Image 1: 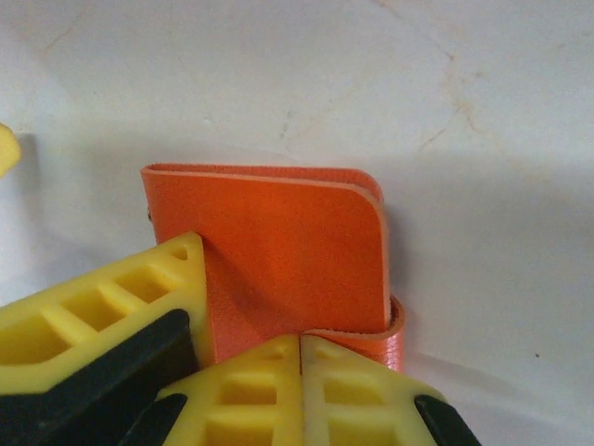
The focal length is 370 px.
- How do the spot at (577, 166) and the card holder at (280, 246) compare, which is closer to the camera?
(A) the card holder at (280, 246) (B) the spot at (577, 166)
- B
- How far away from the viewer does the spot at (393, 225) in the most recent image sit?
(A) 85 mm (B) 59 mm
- A
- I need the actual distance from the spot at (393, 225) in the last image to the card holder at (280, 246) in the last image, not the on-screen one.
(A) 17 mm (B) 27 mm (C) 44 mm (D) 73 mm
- B
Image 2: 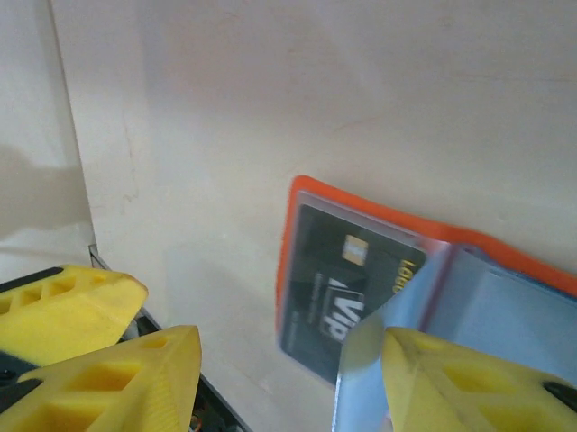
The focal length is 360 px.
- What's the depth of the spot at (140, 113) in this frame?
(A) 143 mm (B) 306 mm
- B
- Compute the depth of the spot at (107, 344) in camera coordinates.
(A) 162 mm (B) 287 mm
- A
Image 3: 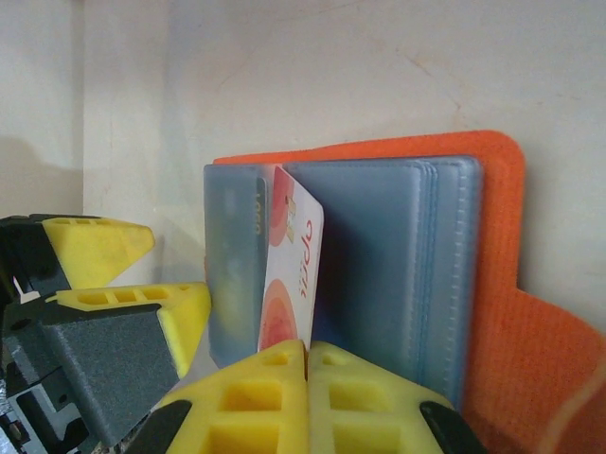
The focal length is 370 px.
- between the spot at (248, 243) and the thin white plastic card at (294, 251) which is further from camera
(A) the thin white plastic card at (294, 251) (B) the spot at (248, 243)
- B
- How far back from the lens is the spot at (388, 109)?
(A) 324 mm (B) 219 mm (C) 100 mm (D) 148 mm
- C
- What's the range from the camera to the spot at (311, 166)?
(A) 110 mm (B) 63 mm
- A
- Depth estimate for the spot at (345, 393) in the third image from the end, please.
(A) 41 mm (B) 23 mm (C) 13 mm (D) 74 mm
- D
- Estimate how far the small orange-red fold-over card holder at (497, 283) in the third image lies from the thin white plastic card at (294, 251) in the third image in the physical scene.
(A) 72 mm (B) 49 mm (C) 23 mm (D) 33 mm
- B
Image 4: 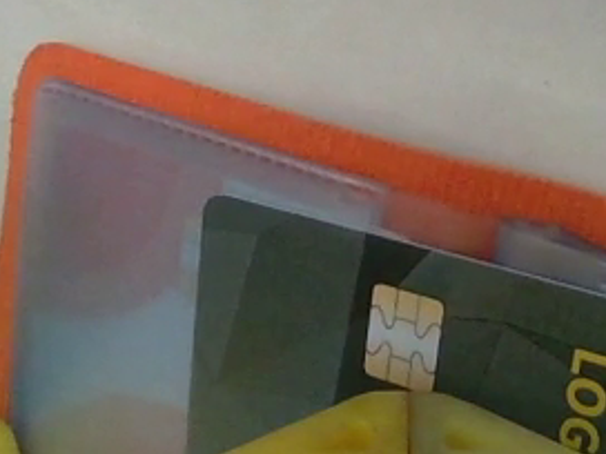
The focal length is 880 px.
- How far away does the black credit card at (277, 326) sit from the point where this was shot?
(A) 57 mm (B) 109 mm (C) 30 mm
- B
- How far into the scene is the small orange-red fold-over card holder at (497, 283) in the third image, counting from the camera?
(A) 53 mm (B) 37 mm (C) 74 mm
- C
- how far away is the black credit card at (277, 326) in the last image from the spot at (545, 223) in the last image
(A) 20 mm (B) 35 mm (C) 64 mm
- B
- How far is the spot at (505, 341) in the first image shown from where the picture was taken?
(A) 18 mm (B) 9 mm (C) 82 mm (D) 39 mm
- C
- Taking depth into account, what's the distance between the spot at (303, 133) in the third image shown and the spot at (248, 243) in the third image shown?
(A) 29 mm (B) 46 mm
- B
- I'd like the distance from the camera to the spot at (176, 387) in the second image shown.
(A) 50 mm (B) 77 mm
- B
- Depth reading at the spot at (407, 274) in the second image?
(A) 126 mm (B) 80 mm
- A
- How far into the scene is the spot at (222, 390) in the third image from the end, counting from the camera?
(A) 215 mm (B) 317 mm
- B
